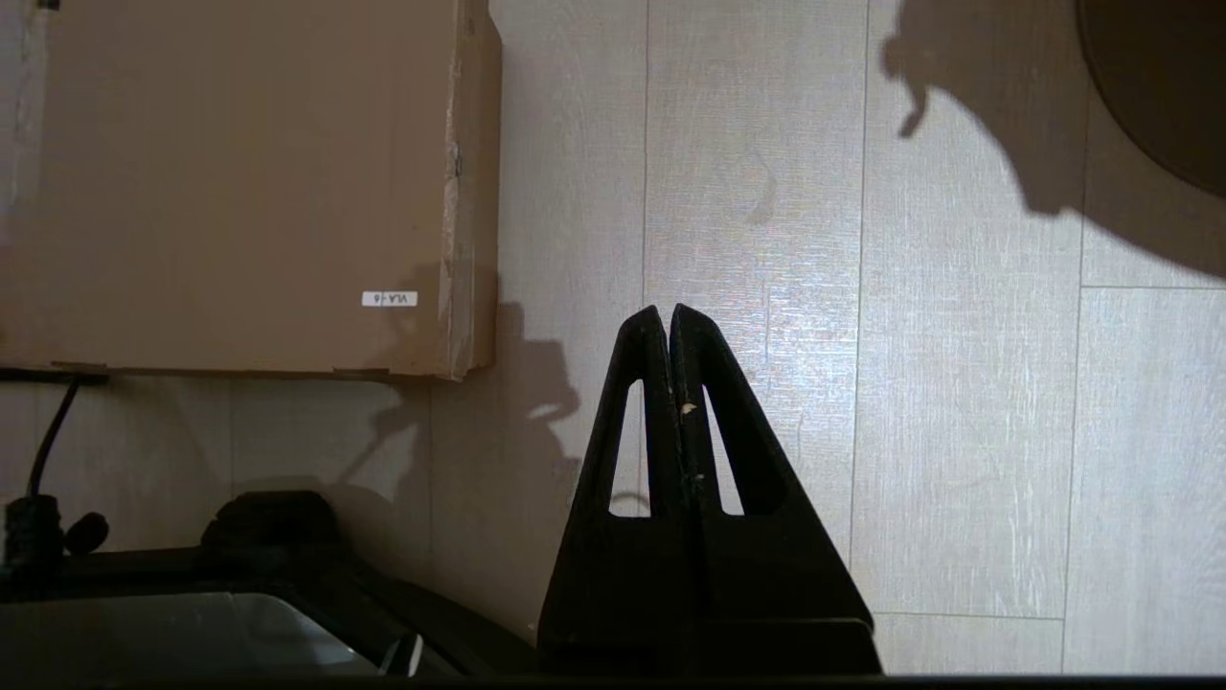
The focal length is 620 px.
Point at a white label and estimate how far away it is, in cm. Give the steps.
Position in the image: (402, 298)
Opposite edges: (362, 299), (417, 299)
Span in pixels = 417 - 362 = 55 px
Actual span: about 4.0 cm
Depth = focal length * actual span / span in pixels = 620 * 4.0 / 55 = 45.1 cm
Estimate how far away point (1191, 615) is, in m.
0.57
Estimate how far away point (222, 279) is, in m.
0.46
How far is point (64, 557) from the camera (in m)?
0.41
